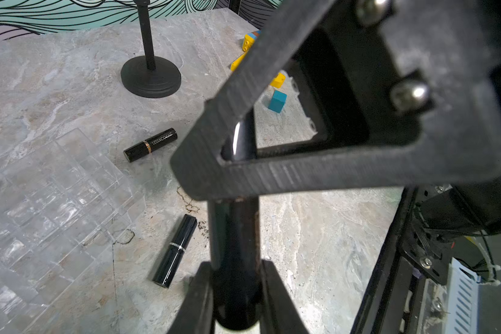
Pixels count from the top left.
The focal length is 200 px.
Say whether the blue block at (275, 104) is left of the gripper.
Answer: no
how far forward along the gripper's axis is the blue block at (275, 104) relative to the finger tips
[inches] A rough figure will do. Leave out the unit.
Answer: 15
